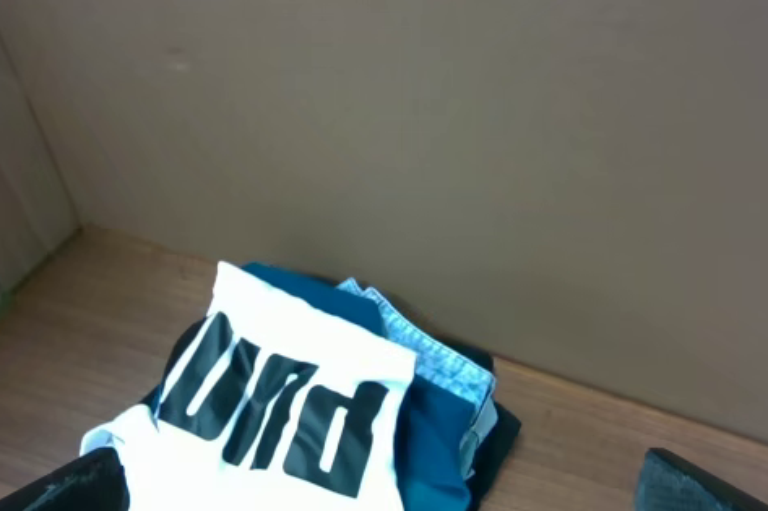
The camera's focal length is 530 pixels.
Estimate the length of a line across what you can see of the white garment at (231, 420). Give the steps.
Real size: about 18.8 cm
Endpoints: (114, 420), (395, 420)
Apparent size = 395 - 114 = 281 px
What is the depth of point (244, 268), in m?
0.442
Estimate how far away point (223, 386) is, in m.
0.363
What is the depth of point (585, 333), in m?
0.486
